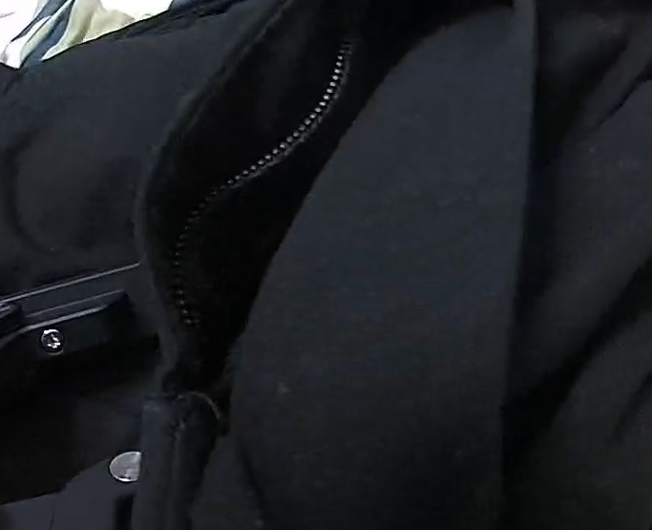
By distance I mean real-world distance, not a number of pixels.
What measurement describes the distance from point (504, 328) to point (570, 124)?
3.4cm

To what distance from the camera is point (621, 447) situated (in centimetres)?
6.4

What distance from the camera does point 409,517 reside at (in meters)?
0.057

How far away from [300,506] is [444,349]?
0.074 ft

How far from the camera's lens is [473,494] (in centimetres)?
5.7

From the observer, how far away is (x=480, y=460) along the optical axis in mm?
57

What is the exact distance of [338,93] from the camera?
79mm

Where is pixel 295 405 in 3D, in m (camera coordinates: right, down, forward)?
(-0.003, 0.015, 0.062)

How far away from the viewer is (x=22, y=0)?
2.217 feet

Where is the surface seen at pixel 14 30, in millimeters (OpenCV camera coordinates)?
(-398, -291, 629)

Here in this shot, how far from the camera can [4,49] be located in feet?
1.996

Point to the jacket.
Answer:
[452,233]

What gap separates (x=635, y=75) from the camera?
0.075 meters

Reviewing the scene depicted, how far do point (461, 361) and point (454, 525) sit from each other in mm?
18
